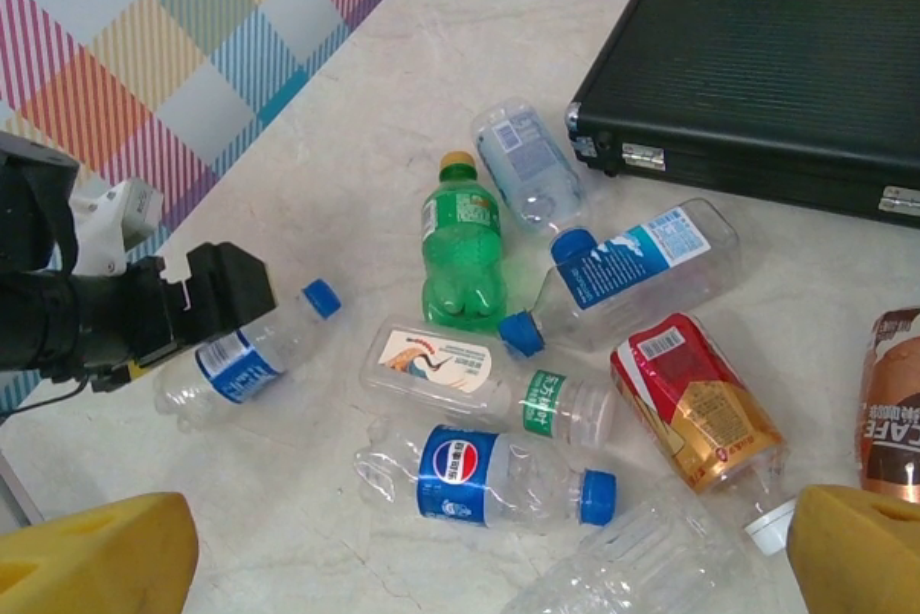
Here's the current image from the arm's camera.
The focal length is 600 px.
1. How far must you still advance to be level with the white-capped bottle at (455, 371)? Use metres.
0.249 metres
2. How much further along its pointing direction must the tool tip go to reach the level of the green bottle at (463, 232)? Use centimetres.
34.2 centimetres
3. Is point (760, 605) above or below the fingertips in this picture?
below
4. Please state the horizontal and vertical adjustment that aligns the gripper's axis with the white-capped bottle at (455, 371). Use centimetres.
1.9 centimetres left and 13.6 centimetres down
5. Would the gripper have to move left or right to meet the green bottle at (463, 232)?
left
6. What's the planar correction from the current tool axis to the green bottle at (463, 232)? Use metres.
0.016 metres left and 0.078 metres down
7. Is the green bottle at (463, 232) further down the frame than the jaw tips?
no
